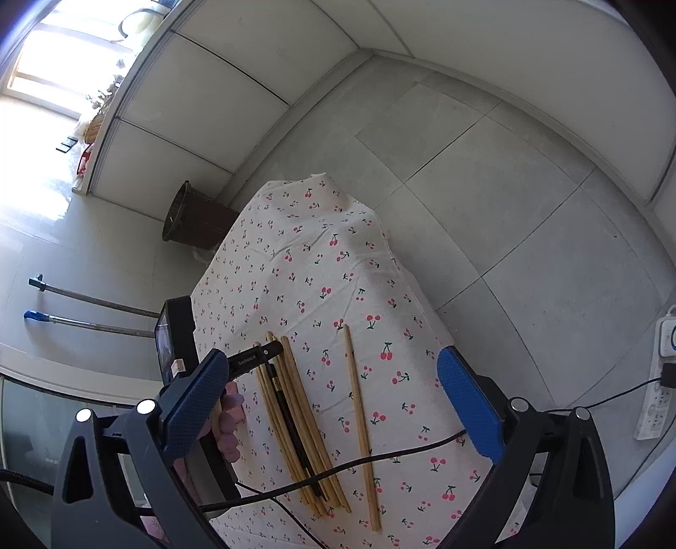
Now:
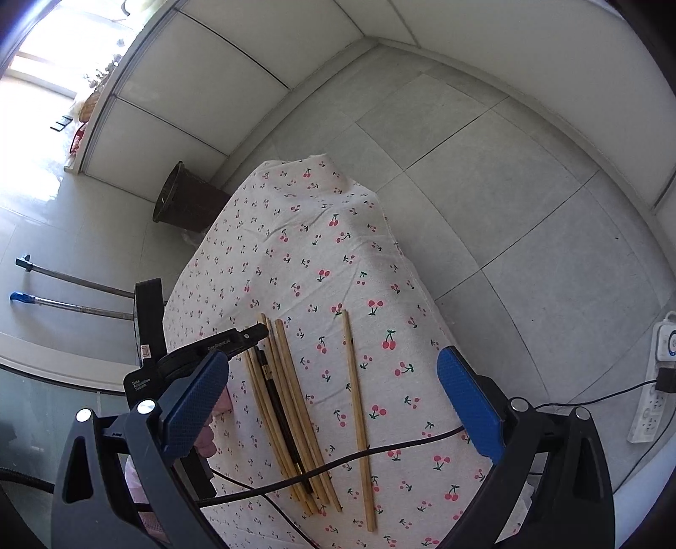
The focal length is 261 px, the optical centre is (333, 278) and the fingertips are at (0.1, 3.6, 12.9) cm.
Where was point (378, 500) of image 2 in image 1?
[381, 501]
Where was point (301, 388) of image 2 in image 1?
[307, 398]
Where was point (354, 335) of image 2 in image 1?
[354, 347]
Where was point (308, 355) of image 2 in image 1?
[314, 367]
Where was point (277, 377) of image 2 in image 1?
[285, 388]
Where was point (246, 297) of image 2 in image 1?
[255, 315]
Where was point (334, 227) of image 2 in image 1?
[334, 247]
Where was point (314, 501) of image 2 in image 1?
[323, 503]
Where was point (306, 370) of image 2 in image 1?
[312, 381]
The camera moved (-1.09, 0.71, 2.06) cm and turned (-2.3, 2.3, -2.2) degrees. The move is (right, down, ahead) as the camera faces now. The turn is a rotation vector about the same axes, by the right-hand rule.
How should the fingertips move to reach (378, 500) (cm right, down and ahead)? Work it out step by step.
In image 1: (381, 501)
Lens distortion: too large to triangulate
Estimated depth ~ 18.0 cm
Right of the camera ~ 4.3 cm
Down from the camera ~ 21.3 cm
Offset = (right, down, depth) - fingertips = (4.3, 21.3, 18.0) - (0.1, 3.6, 12.9) = (4.2, 17.7, 5.1) cm
Between the fingers? no
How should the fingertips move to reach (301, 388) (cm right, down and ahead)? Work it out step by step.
In image 1: (307, 398)
Lens distortion: small
With the camera's turn undone = (307, 398) rotated by (2.3, -2.3, 2.2) degrees = (293, 385)
Disparity in x = 293 - 301 = -8 px, too small to triangulate
Estimated depth ~ 26.8 cm
Right of the camera ~ -3.6 cm
Down from the camera ~ 12.1 cm
Offset = (right, down, depth) - fingertips = (-3.6, 12.1, 26.8) - (0.1, 3.6, 12.9) = (-3.7, 8.5, 13.9) cm
Between the fingers? no
